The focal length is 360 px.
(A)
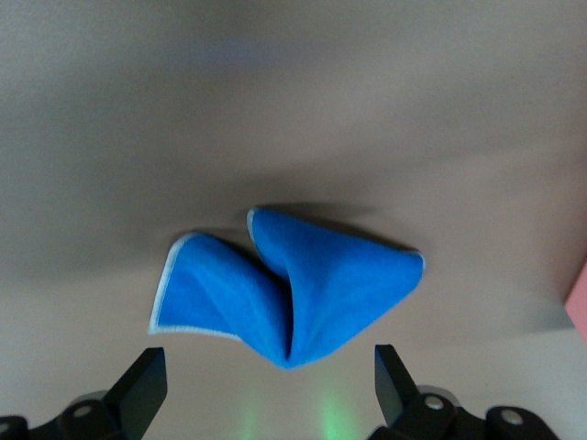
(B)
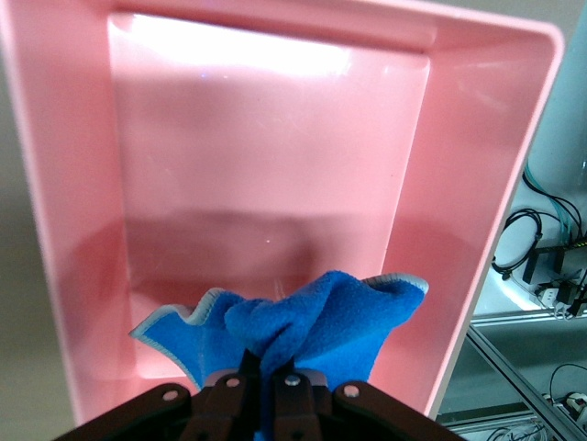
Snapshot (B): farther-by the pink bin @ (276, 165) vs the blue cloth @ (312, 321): 0.128 m
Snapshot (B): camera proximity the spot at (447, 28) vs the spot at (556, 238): the spot at (447, 28)
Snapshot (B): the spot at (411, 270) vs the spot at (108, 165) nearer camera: the spot at (108, 165)
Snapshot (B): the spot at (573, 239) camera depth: 1.409 m
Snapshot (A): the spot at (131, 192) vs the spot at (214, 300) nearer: the spot at (131, 192)
